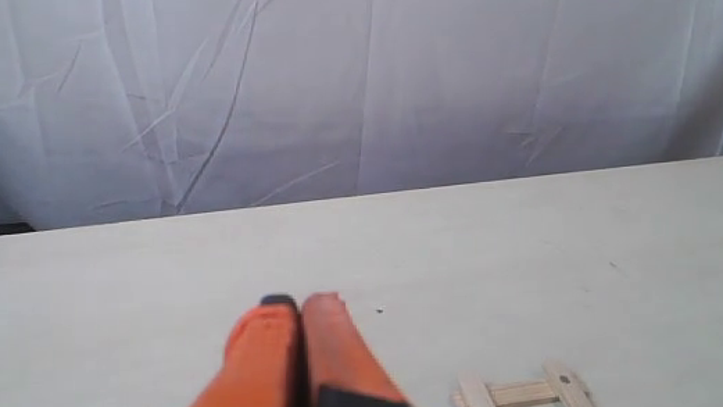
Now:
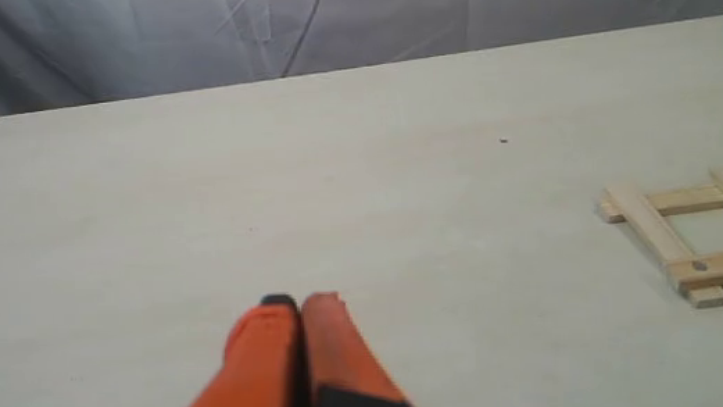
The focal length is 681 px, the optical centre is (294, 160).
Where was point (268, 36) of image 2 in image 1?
[175, 158]
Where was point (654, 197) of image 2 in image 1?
[495, 392]
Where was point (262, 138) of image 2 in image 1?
[162, 293]
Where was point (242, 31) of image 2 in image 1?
[150, 152]
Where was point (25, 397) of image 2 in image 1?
out of view
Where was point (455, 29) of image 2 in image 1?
[349, 159]
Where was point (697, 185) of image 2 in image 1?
[532, 375]
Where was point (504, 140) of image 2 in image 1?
[379, 310]
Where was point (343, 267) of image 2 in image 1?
out of view
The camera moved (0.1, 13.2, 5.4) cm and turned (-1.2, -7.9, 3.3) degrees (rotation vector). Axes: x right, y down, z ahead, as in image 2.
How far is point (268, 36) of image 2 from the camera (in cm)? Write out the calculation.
Match in image 1: (175, 158)
Lens distortion: small
With the camera's turn undone = (175, 158) rotated by (1.2, 7.9, -3.3) degrees = (270, 148)
Parallax in y = 148 - 36 = 112 px
Pixels from centre = 148 - 160 = -12 px
Depth = (focal length * move down - pixels from centre * move ahead) / parallax = (681 * 13.2 - (-12) * 5.4) / 112 = (8989.2 - (-64.8)) / 112 = 9054 / 112 = 80.8 cm
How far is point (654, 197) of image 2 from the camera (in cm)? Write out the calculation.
Match in image 1: (495, 392)
Lens distortion: small
With the camera's turn undone = (495, 392) rotated by (1.2, 7.9, -3.3) degrees = (614, 373)
Parallax in y = 373 - 197 = 176 px
Pixels from centre = 373 - 160 = 213 px
Depth = (focal length * move down - pixels from centre * move ahead) / parallax = (681 * 13.2 - 213 * 5.4) / 176 = (8989.2 - 1150.2) / 176 = 7839 / 176 = 44.5 cm
